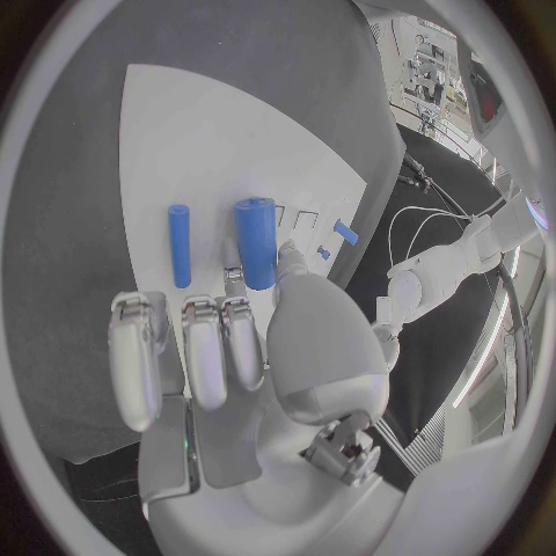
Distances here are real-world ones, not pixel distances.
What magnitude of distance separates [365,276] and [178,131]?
0.909m

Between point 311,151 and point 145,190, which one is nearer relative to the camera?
point 145,190

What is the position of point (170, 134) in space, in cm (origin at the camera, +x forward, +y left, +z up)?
(6.7, 6.1, 6.8)

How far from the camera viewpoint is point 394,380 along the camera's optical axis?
75.0cm

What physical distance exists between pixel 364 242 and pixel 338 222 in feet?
1.290

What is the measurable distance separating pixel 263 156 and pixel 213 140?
1.77 inches

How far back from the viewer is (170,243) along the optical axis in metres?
0.093

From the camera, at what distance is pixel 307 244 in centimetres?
23.3

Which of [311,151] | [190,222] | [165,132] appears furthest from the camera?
[311,151]

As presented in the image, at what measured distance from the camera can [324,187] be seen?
0.631 feet

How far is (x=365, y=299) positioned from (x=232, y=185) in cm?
89.0

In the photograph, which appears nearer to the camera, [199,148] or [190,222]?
[199,148]

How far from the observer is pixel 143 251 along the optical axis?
0.289ft

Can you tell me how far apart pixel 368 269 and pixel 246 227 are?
33.18 inches

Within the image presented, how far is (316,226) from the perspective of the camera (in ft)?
0.734

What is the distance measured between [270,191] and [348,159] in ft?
0.513

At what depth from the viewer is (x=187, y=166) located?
0.273ft

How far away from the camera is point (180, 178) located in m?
0.084

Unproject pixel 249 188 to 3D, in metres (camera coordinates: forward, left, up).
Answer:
(0.124, 0.020, 0.061)

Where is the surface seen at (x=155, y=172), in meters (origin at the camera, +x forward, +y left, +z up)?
(0.071, 0.072, 0.052)

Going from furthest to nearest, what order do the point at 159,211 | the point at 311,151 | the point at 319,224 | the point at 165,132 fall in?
the point at 319,224 → the point at 311,151 → the point at 159,211 → the point at 165,132

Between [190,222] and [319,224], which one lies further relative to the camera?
[319,224]

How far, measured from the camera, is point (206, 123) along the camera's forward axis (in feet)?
0.252
